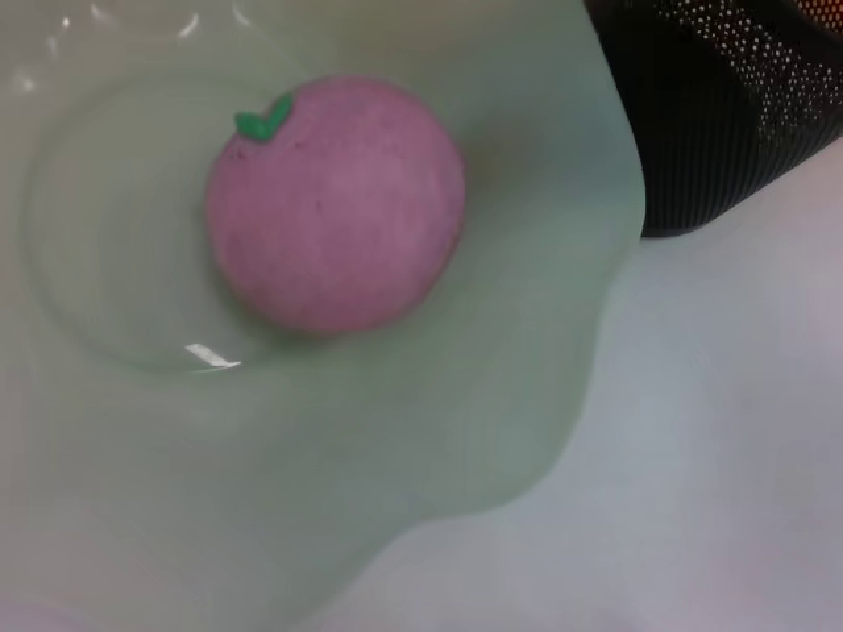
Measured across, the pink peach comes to 2.5 in.
